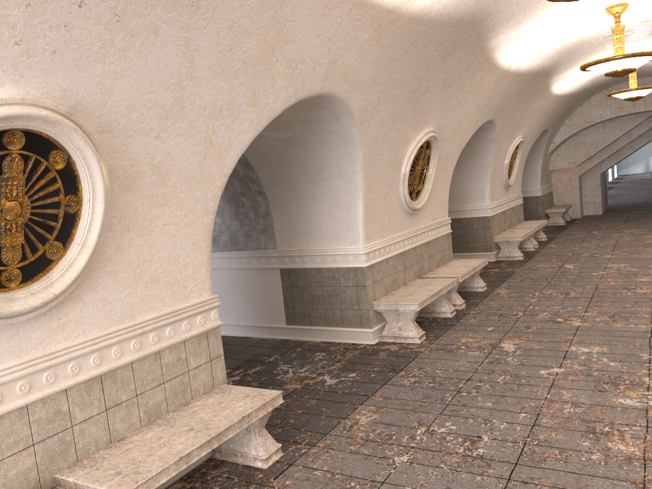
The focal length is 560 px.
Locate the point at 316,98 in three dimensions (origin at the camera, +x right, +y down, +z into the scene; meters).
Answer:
(-0.09, -1.41, 5.43)

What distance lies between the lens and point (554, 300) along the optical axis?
8.16 m

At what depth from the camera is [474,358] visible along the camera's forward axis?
608 centimetres

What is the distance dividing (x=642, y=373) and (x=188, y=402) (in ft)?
13.3

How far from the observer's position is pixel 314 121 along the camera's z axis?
6133 mm

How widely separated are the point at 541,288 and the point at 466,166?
3.79 metres

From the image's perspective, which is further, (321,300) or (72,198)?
(321,300)

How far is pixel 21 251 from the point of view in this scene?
11.3 ft

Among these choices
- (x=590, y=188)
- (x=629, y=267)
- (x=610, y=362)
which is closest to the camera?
(x=610, y=362)

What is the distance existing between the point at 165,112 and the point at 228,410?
6.91ft

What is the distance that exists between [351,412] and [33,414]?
8.69 feet

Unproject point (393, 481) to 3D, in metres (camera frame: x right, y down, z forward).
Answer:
(0.45, 1.60, 3.80)

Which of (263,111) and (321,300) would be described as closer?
(263,111)

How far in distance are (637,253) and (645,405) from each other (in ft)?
25.0

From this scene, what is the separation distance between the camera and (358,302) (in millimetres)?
7034

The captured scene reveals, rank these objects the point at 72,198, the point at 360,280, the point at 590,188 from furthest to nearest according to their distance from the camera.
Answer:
1. the point at 590,188
2. the point at 360,280
3. the point at 72,198

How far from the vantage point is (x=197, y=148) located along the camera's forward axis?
13.5 feet

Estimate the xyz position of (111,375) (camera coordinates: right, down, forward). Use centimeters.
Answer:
(-141, 86, 371)

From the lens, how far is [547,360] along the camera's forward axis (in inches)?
227

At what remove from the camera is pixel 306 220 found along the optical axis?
285 inches

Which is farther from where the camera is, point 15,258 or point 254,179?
point 254,179

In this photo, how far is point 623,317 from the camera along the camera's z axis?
6986 millimetres

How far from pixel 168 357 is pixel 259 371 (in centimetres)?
240
